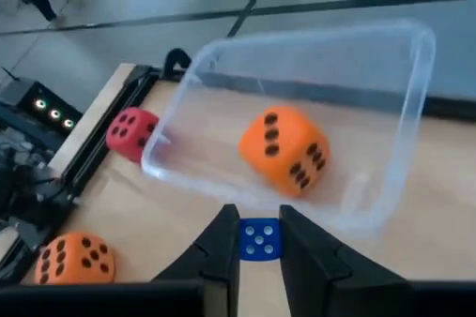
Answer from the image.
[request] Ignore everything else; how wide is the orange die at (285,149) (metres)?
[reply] approximately 0.109 m
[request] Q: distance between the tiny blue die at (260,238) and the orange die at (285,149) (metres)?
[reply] approximately 0.250 m
